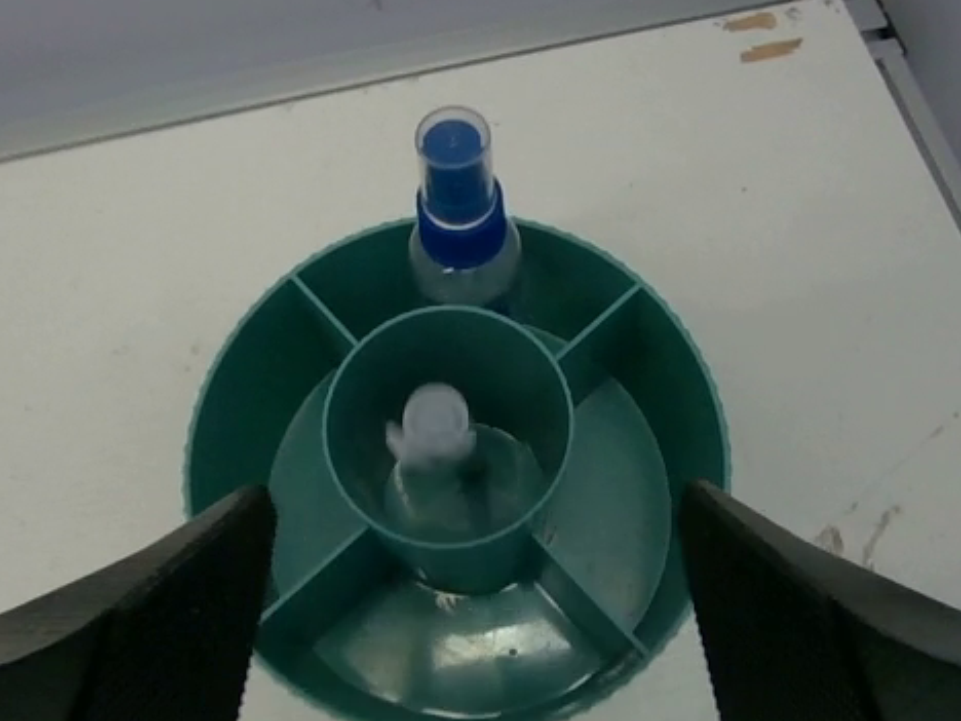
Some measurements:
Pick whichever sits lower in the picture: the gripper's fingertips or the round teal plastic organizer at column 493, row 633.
In the picture, the round teal plastic organizer at column 493, row 633 appears lower than the gripper's fingertips.
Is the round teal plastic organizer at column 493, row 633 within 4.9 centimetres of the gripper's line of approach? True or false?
False.
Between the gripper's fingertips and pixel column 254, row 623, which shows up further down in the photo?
In the photo, pixel column 254, row 623 appears further down.
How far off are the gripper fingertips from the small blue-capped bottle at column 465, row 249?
Looks like 7.5 centimetres.
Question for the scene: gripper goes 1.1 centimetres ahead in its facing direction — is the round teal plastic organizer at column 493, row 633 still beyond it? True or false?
True.
